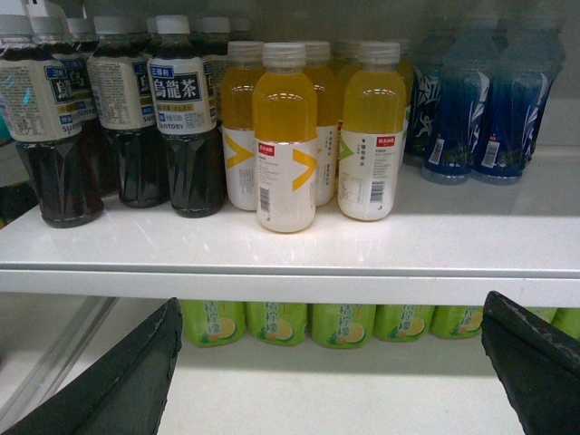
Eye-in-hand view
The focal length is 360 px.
For my depth test, please say which of pixel 87,190 and the spot at 340,321 is the farther object. -> the spot at 340,321
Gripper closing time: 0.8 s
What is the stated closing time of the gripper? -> The stated closing time of the gripper is 0.8 s.
Could you check which is nearer to the camera, pixel 158,354 or the yellow drinks at 285,136? -> pixel 158,354
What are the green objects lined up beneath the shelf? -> They are green drink cans.
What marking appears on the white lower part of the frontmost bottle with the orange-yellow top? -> It bears a yellow chevron-shaped marking.
What's the distance to pixel 343,294 from the camera position? No need to be exact. -> approx. 0.34m
Range to pixel 234,328? No need to be exact. -> approx. 0.58m
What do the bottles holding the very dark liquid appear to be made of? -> They appear to be made of clear plastic.
